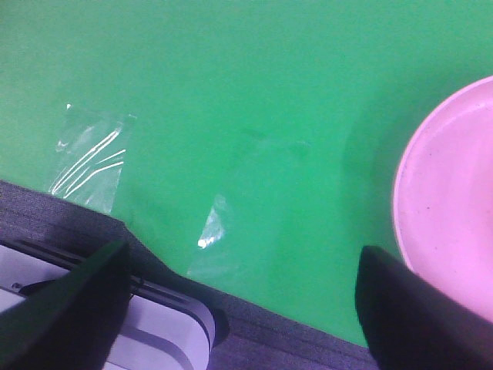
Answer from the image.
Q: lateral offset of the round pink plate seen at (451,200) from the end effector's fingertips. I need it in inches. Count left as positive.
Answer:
-5.9
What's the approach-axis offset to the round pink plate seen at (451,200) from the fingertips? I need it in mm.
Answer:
151
